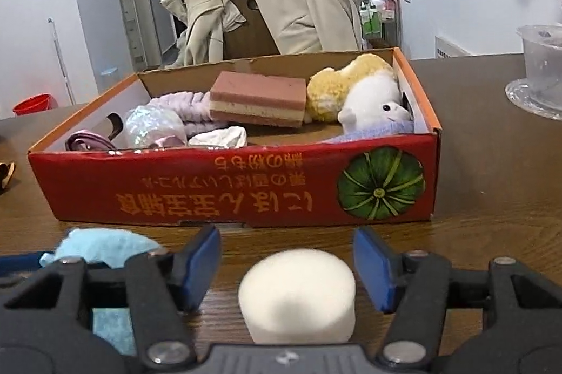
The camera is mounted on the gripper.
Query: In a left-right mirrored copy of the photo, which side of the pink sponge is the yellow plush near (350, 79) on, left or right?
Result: left
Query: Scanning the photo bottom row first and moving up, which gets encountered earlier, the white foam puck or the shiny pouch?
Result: the white foam puck
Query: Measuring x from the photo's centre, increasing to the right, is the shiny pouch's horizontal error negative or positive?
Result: negative
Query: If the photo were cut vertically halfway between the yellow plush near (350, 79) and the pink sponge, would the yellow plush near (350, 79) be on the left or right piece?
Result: right
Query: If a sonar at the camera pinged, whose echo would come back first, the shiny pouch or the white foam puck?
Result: the white foam puck
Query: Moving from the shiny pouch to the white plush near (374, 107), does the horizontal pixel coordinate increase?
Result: yes
